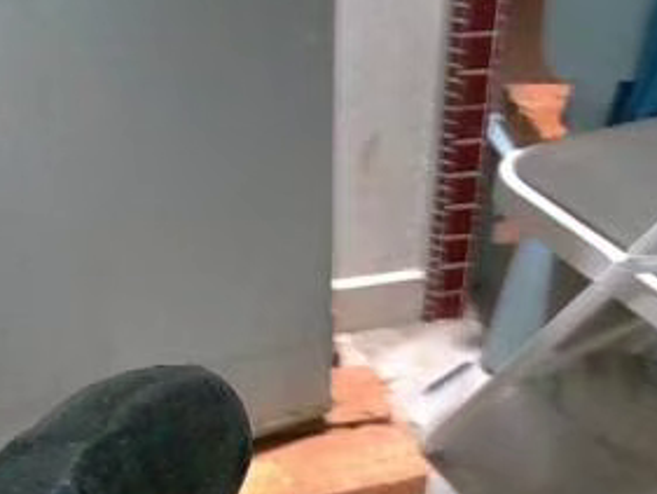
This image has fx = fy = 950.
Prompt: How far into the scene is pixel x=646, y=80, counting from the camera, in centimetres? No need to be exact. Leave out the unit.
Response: 109

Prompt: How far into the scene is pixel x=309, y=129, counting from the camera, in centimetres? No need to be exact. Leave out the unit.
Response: 79

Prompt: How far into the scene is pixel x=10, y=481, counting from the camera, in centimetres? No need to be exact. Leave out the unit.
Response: 7

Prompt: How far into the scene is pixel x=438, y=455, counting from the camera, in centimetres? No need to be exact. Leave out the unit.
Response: 117

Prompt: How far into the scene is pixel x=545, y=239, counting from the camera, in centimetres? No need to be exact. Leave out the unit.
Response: 92

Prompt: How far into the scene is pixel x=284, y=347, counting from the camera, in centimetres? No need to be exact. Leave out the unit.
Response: 87

